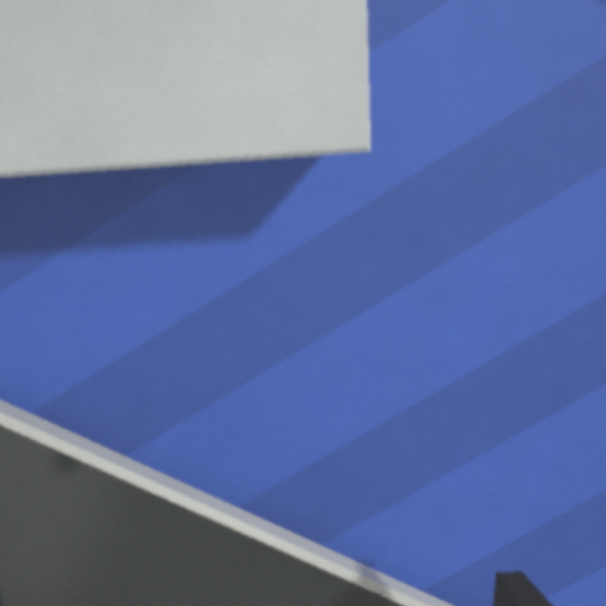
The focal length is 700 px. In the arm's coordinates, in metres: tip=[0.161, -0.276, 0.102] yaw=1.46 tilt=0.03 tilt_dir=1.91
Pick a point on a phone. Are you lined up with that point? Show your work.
Phone: pixel (104, 551)
Spot straight below the gripper: (247, 490)
Gap right in the image ≈ -0.036 m
Gap up in the image ≈ -0.011 m
Image right, in the arm's axes = (cos(yaw), sin(yaw)) = (cos(1.46), sin(1.46)) = (0.111, 0.994)
Image up, in the arm's axes = (-sin(yaw), cos(yaw)) = (-0.994, 0.111)
Move = gap right × image right + gap up × image up = -0.036 × (0.111, 0.994) + (-0.011) × (-0.994, 0.111) = (0.007, -0.037) m
Target = tip + move = (0.161, -0.276) + (0.007, -0.037) = (0.168, -0.313) m
Distance to move = √(0.007² + (-0.037)²) = 0.038 m
Lined up (within 0.02 m)? 0.038 ≥ 0.02, so no
